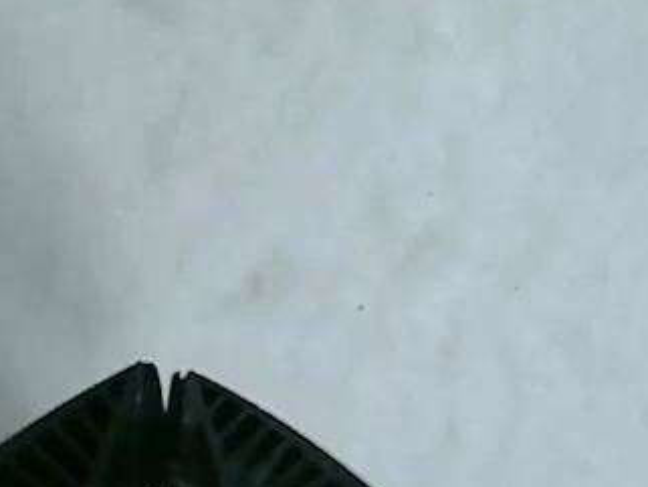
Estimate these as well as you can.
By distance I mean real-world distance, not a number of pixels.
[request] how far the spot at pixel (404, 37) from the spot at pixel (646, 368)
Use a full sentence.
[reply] A straight line from the spot at pixel (404, 37) to the spot at pixel (646, 368) would be 3.9 inches long.
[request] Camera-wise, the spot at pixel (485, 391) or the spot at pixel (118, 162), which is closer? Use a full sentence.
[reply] Of the spot at pixel (485, 391) and the spot at pixel (118, 162), the shallower in depth is the spot at pixel (118, 162).
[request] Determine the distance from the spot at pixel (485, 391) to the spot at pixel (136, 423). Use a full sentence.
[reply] The straight-line distance between the spot at pixel (485, 391) and the spot at pixel (136, 423) is 4.0 inches.
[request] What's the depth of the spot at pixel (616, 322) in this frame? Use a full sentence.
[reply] The picture puts the spot at pixel (616, 322) at a depth of 8.7 inches.
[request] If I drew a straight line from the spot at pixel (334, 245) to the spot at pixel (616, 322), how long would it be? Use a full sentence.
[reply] The distance separating the spot at pixel (334, 245) and the spot at pixel (616, 322) is roughly 3.1 inches.
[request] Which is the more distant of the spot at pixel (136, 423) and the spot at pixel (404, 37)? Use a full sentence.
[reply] Ranking the spot at pixel (136, 423) and the spot at pixel (404, 37) by depth, the farther comes out as the spot at pixel (404, 37).
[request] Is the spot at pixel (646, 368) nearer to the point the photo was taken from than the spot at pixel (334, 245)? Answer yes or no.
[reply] No
